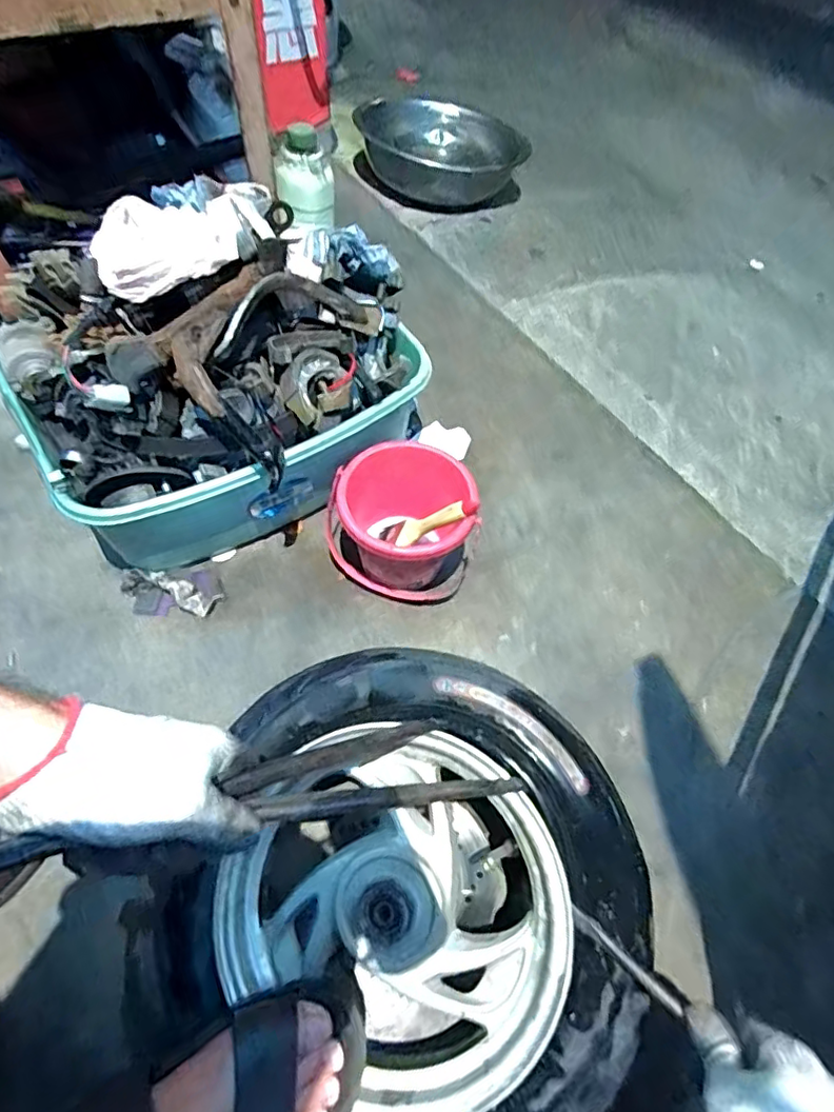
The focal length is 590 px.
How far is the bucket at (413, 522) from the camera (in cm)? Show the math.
Edges: (403, 440), (403, 602)
True size ≈ 18.6 cm
Apparent size = 602 - 440 = 162 px
Depth = focal length · true size / apparent size = 590 · 18.6 / 162 = 67.7 cm
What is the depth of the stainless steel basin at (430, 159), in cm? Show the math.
Edges: (352, 112), (527, 159)
True size ≈ 36.8 cm
Apparent size = √((527 - 352)² + (159 - 112)²) = 181 px
Depth = focal length · true size / apparent size = 590 · 36.8 / 181 = 120.0 cm
